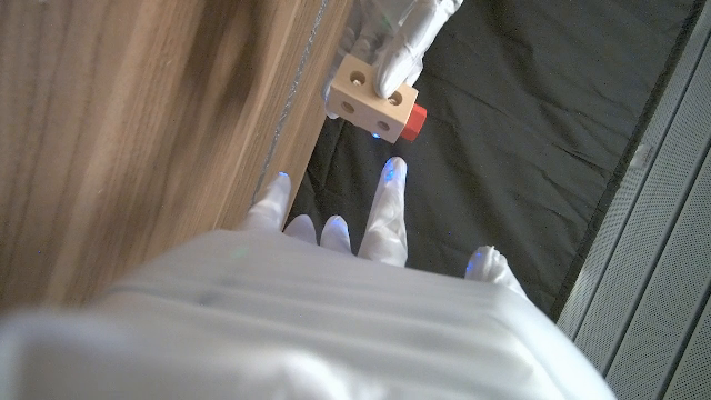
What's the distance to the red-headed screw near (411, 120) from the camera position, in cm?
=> That's 18.7 centimeters.
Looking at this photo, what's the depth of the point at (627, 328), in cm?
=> Around 115.4 centimeters.
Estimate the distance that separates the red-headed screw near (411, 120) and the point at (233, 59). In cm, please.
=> Around 19.6 centimeters.
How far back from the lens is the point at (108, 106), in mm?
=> That's 160 millimeters.
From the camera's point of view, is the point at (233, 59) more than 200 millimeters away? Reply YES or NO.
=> YES.
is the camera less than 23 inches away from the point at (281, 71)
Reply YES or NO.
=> YES.
